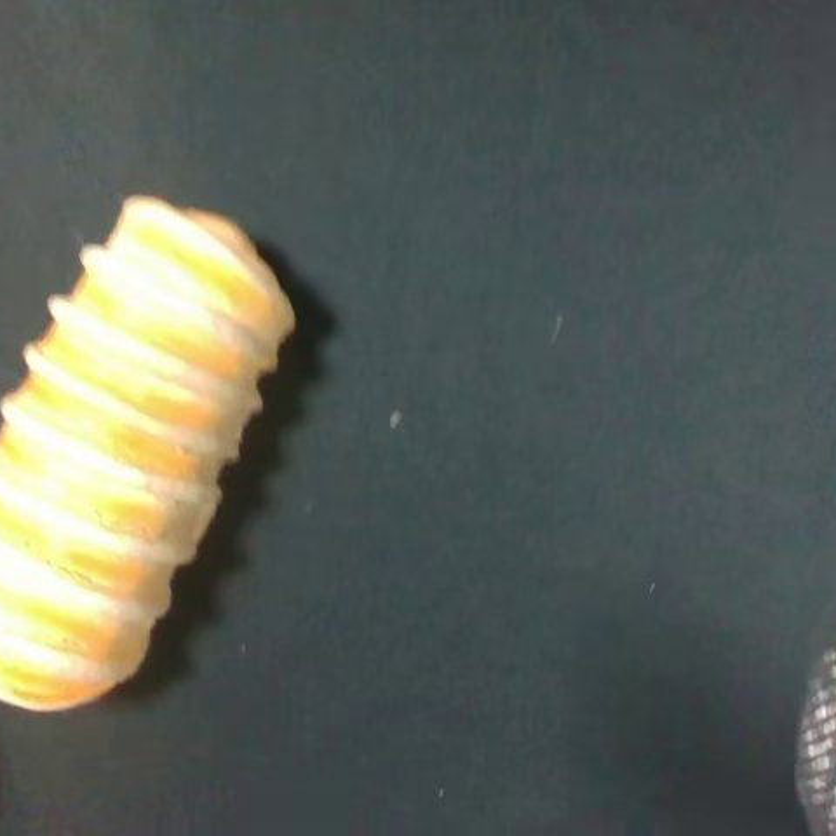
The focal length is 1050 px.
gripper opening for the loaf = 64mm
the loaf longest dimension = 144mm
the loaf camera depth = 279mm
